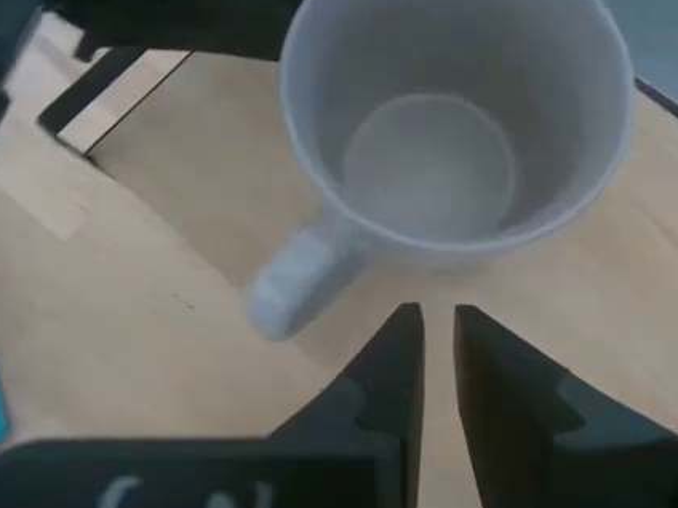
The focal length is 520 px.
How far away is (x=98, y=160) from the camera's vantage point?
0.825 ft

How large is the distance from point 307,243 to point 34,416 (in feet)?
1.06

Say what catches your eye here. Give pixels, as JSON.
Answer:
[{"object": "grey mug", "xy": [456, 117]}]

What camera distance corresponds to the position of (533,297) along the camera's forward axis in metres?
0.22

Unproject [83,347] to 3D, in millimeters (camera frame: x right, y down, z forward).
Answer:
(-176, 65, 386)

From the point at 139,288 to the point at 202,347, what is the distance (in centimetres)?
6.3

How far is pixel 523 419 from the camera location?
64 millimetres

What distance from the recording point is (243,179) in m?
0.24

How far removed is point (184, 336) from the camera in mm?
381

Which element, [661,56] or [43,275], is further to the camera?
[661,56]

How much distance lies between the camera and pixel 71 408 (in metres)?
0.38

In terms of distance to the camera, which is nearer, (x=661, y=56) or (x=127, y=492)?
(x=127, y=492)

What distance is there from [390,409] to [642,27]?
1.54 m

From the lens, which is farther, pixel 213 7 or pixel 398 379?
pixel 213 7

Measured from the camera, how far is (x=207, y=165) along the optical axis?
0.25m

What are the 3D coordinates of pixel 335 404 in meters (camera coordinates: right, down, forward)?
(0.000, 0.019, 0.067)

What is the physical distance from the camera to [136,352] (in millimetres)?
382

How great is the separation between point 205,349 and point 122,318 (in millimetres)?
64
